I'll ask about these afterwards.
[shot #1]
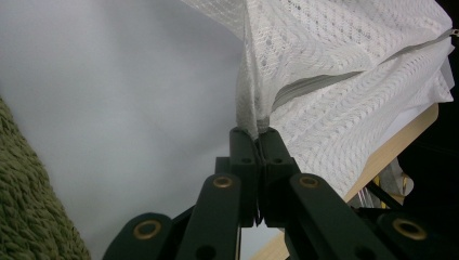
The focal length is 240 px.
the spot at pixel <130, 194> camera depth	15.3 cm
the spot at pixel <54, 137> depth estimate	13.4 cm
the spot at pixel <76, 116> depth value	13.9 cm
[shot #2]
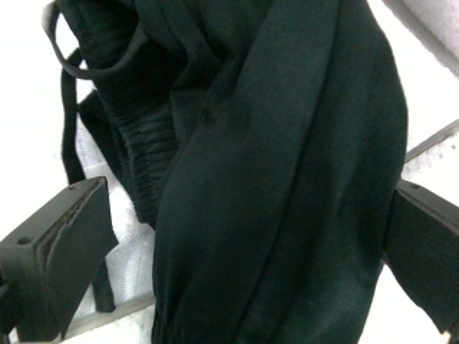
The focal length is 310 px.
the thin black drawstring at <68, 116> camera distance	13.5 cm
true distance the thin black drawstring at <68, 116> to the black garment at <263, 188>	10.7 cm
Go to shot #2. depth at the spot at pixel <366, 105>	7.2 cm
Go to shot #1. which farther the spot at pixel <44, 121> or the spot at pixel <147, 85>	The spot at pixel <147, 85>
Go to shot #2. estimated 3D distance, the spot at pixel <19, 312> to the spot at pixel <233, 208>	4.8 cm
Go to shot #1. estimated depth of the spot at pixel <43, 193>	11.9 cm
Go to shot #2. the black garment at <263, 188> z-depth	7.0 cm
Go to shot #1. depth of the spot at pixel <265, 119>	11.4 cm
